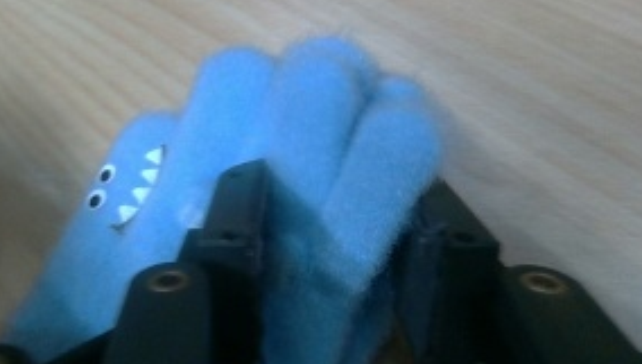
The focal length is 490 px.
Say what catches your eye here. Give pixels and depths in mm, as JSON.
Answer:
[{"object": "blue glove", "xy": [297, 105], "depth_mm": 89}]

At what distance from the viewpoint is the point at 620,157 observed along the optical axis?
0.110 meters

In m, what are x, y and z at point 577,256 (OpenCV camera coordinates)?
(0.052, 0.015, 0.104)

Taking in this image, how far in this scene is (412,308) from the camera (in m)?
0.080

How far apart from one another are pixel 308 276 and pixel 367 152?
0.023m

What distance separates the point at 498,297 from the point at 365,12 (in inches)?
3.61

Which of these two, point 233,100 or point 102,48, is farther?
point 102,48

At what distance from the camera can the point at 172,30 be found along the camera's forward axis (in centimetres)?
14.9

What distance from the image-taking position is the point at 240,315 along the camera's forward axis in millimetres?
70

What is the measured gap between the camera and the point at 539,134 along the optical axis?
11.5cm

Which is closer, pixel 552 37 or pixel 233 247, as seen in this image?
pixel 233 247

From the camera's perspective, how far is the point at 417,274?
79mm

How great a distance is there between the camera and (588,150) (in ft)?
0.367

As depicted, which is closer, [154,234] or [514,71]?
[154,234]

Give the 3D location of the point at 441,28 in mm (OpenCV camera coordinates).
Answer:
(31, -40, 131)

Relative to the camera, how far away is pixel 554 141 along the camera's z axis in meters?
0.114

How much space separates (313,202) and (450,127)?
0.051 meters

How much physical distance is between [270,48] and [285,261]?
0.078 metres
